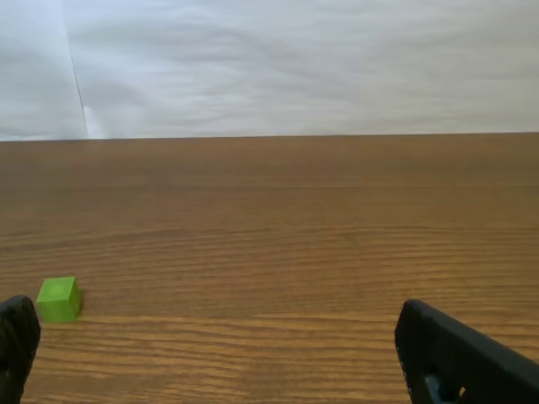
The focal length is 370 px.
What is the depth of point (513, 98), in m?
0.589
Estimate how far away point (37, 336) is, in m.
0.100
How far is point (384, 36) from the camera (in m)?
0.543
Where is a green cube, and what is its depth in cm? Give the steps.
Position in the image: (58, 300)
Edge pixels: (56, 278), (61, 322)
Span in the image = sqrt((61 - 56)^2 + (322 - 278)^2) = 44 px
Actual span ≈ 3.6 cm
Depth = focal length * actual span / span in the image = 370 * 3.6 / 44 = 30.3 cm
